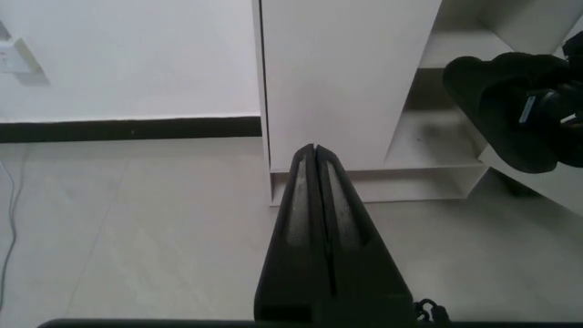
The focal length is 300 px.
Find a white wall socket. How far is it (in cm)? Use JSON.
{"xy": [19, 62], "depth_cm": 58.2}
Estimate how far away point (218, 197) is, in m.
0.661
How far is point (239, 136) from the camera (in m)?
0.760
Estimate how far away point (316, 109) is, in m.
0.455
